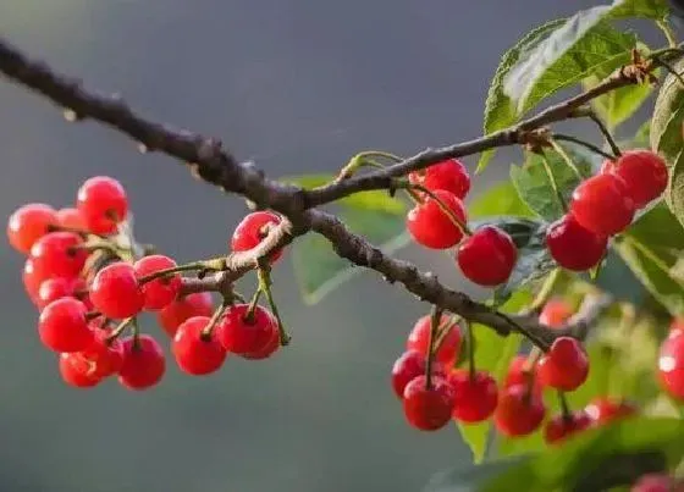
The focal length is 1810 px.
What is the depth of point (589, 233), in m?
0.440
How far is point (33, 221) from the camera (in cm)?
51.2
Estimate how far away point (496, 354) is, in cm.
55.8
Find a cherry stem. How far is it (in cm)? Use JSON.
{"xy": [431, 344], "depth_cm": 47.4}
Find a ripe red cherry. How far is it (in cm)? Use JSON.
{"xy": [602, 205], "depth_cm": 42.8}
